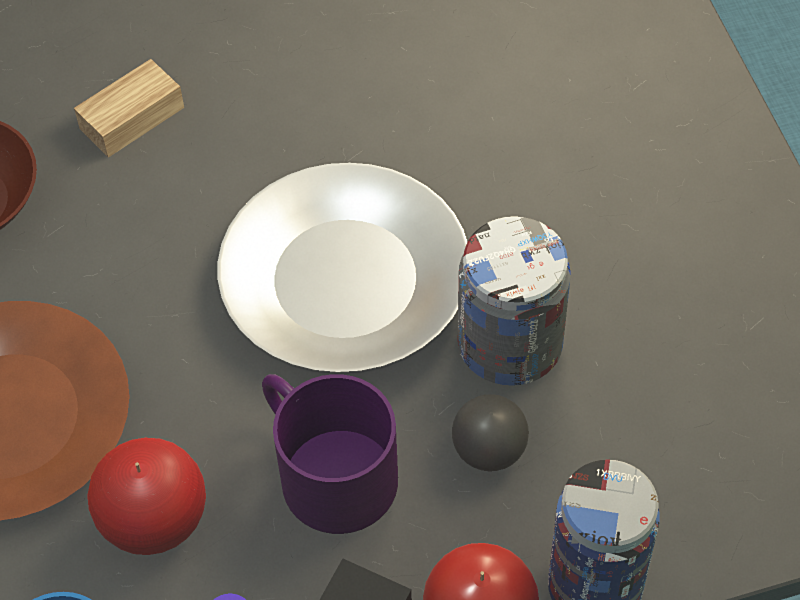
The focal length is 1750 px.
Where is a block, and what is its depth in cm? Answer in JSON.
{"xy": [129, 107], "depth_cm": 146.5}
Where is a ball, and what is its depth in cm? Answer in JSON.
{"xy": [490, 432], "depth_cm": 125.9}
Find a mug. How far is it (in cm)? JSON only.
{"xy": [334, 446], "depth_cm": 131.2}
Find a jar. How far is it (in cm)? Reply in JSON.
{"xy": [512, 300], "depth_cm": 124.4}
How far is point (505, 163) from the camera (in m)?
1.460
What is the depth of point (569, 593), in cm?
119.7
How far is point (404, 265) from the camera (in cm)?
140.1
